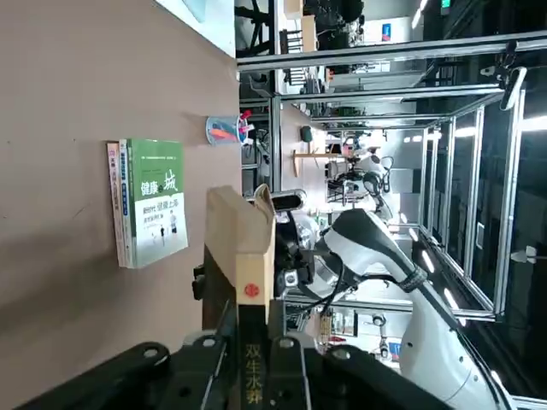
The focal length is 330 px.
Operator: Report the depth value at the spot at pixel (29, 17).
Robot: The camera is separated from the spot at pixel (29, 17) by 44.2 centimeters.
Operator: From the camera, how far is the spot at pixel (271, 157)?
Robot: The distance from the camera to the spot at pixel (271, 157) is 185.3 centimeters.
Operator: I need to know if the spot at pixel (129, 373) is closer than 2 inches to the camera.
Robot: No
